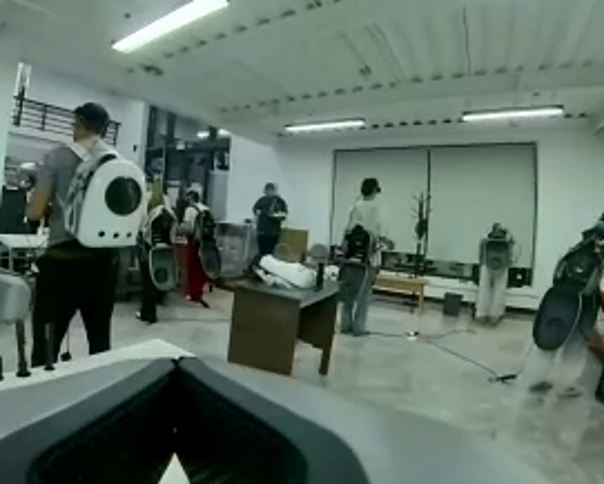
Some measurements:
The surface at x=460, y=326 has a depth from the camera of 4.43 m.
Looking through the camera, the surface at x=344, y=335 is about 3.81 m away.
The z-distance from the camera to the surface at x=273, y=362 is 2.10 m.
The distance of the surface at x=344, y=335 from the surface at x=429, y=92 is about 2.86 m.
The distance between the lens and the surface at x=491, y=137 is 4.93 m.
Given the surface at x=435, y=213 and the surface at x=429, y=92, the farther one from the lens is the surface at x=435, y=213.
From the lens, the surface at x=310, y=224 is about 5.70 m away.
